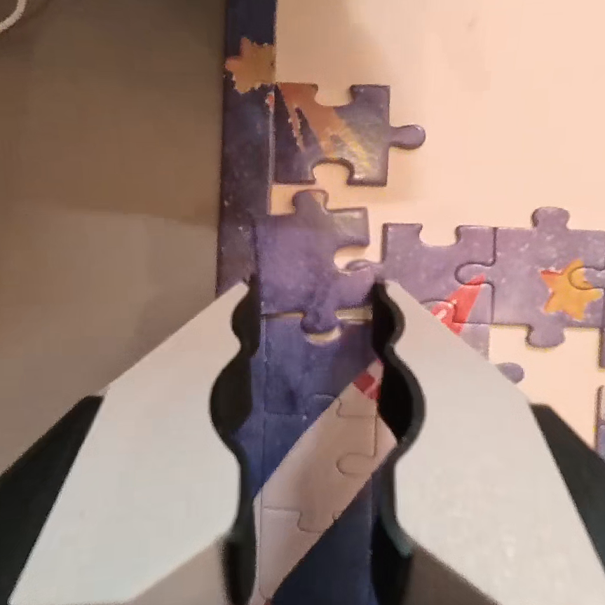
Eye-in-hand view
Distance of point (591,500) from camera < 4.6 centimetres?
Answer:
no
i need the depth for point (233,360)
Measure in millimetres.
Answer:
103 millimetres
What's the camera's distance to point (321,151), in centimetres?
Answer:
16.0 centimetres
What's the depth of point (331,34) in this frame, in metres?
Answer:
0.161 metres
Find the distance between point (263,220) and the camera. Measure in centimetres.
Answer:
16.0 centimetres
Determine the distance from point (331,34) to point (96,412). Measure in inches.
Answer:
4.8 inches
